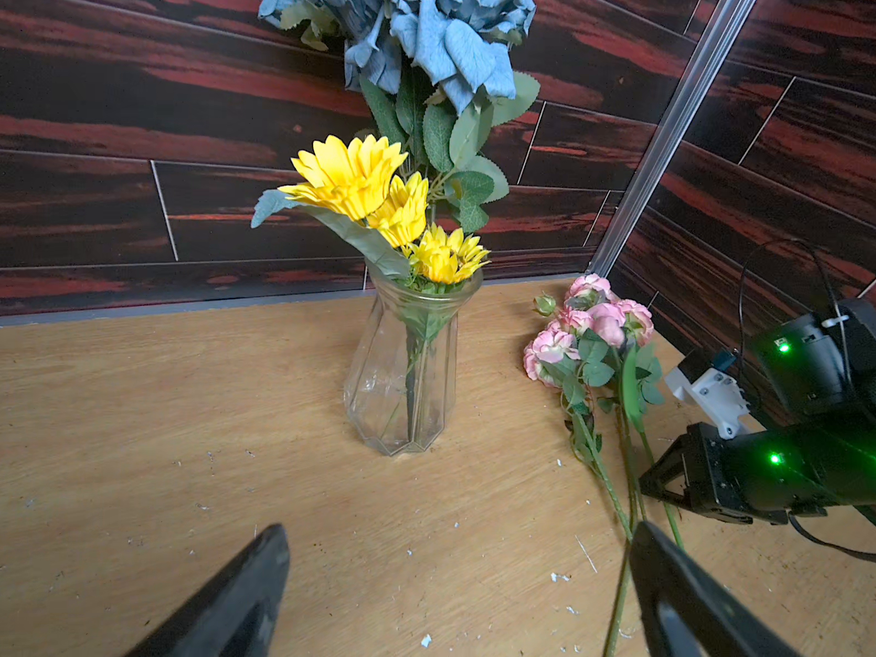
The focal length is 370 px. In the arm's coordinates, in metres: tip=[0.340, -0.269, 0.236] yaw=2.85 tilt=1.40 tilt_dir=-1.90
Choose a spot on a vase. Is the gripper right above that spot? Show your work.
Vase: pixel (403, 368)
Going straight down, the gripper lands: below the picture
Gap right in the picture ≈ -0.011 m
Gap up in the picture ≈ 0.180 m
Picture right, in the arm's axes = (cos(yaw), sin(yaw)) = (cos(2.85), sin(2.85)) = (-0.958, 0.287)
Picture up, in the arm's axes = (-sin(yaw), cos(yaw)) = (-0.287, -0.958)
Move = gap right * picture right + gap up * picture up = -0.011 * (-0.958, 0.287) + 0.180 * (-0.287, -0.958) = (-0.041, -0.176) m
Goal = tip + move = (0.340, -0.269) + (-0.041, -0.176) = (0.299, -0.445) m
Distance to move = sqrt((-0.041)^2 + (-0.176)^2) = 0.181 m
Lined up (within 0.02 m)? 0.181 >= 0.02, so no
